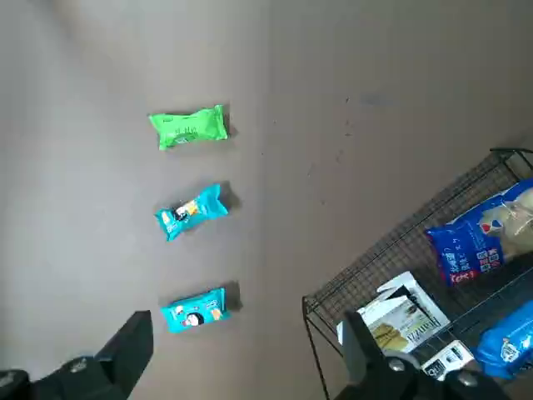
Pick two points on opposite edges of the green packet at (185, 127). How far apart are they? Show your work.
Real size ≈ 10.9 cm
Edges: (157, 132), (223, 122)
Apparent size = sqrt((223 - 157)^2 + (132 - 122)^2) = 67 px
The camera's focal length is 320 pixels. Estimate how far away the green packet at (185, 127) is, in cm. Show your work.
Depth = focal length * real size / apparent size = 320 * 10.9 / 67 = 52.1 cm
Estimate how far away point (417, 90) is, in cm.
50.5
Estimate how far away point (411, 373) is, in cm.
9.2
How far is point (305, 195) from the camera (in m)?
0.546
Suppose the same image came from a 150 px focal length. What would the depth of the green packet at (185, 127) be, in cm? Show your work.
Depth = focal length * real size / apparent size = 150 * 10.9 / 67 = 24.4 cm
